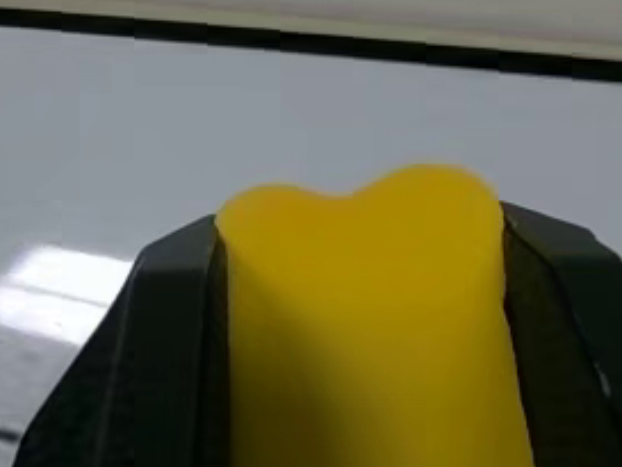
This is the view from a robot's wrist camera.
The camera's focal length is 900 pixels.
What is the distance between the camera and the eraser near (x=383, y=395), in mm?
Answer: That's 87 mm.
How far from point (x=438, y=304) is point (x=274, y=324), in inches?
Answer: Estimated: 0.6 in.
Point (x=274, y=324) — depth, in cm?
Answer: Close to 8.9 cm.
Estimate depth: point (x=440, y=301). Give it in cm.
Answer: About 9.0 cm from the camera.
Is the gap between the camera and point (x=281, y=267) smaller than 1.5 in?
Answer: No.
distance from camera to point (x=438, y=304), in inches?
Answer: I'd estimate 3.5 in.
